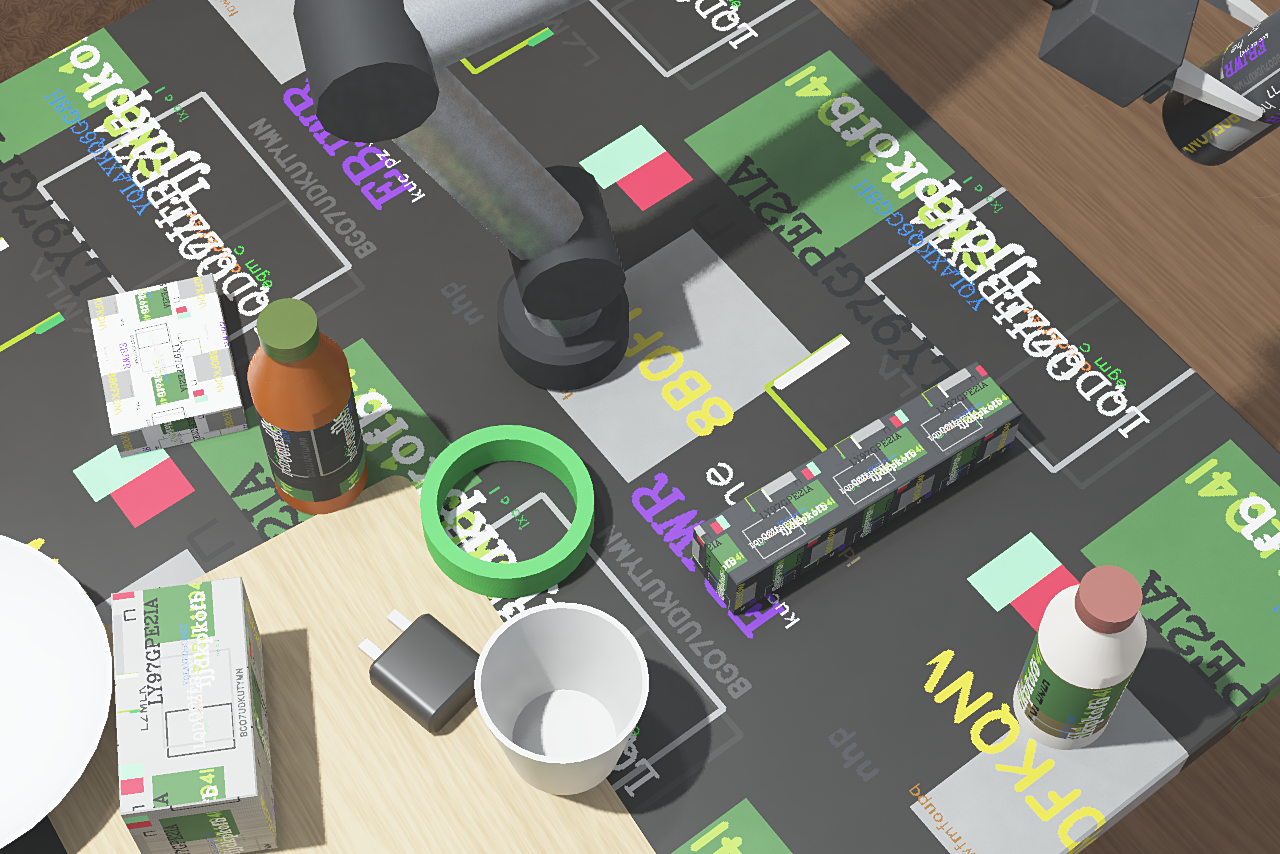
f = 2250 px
From the camera's point of view, is the bottle near (306, 410) more than 3 meters away? Answer in JSON.
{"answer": false}
Can you see whether point (29, 206) or point (36, 834) is farther from the camera? Answer in JSON.
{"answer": "point (29, 206)"}
Depth estimate for the plug near (424, 670), please. Report lengths in m. Answer in JSON.
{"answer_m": 1.165}
Camera distance of point (932, 411)? Report lengths in m. Answer in JSON.
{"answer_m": 1.230}
Range to the box near (854, 487)? Report lengths in m. Answer in JSON.
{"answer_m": 1.206}
Please tell me the depth of point (32, 642) as seen from the camera. Report lengths in m. Answer in JSON.
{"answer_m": 1.184}
depth of point (1202, 601)
Report lengths in m. Answer in JSON.
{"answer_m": 1.217}
Is the separation between point (890, 497) and the camera under 0.9 meters? Answer in JSON.
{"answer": false}
